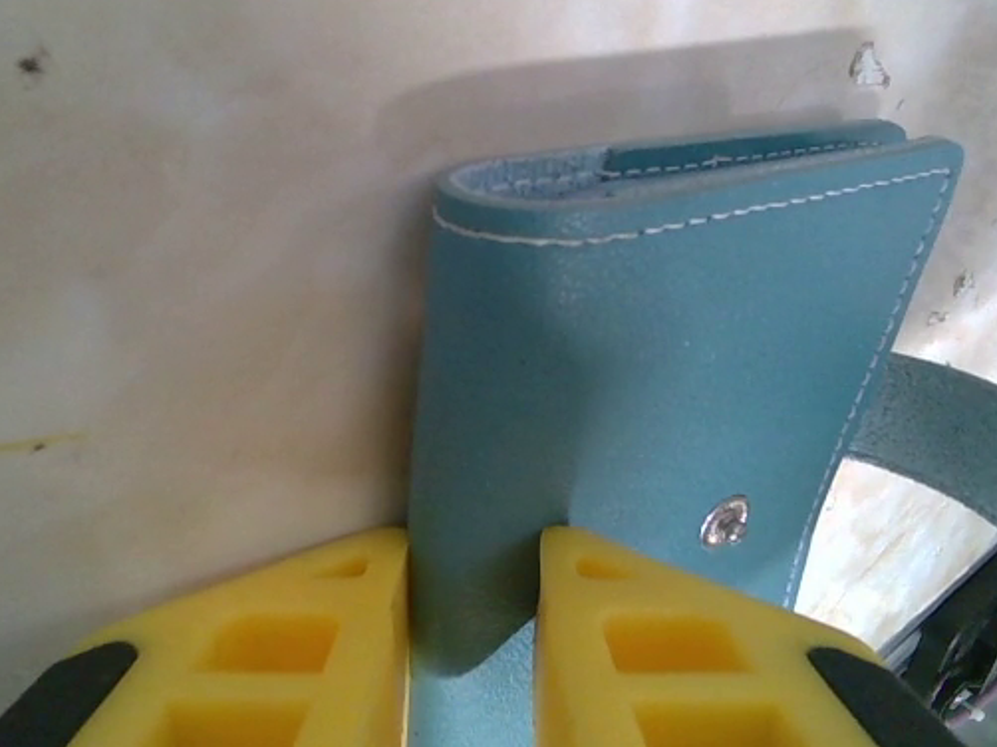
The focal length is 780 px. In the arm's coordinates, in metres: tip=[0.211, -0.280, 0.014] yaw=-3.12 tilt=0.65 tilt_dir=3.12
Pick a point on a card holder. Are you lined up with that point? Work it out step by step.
Card holder: pixel (676, 372)
Where the gripper would land if it went straight down: (470, 564)
Gap right in the picture ≈ 0.019 m
Gap up in the picture ≈ 0.026 m
Picture right, in the arm's axes = (cos(yaw), sin(yaw)) = (cos(-3.12), sin(-3.12)) = (-1.000, -0.022)
Picture up, in the arm's axes = (-sin(yaw), cos(yaw)) = (0.022, -1.000)
Move = gap right × picture right + gap up × picture up = 0.019 × (-1.000, -0.022) + 0.026 × (0.022, -1.000) = (-0.018, -0.026) m
New position = tip + move = (0.211, -0.280) + (-0.018, -0.026) = (0.193, -0.306) m
Distance to move = √((-0.018)² + (-0.026)²) = 0.032 m
Lined up (within 0.02 m)? 0.032 ≥ 0.02, so no
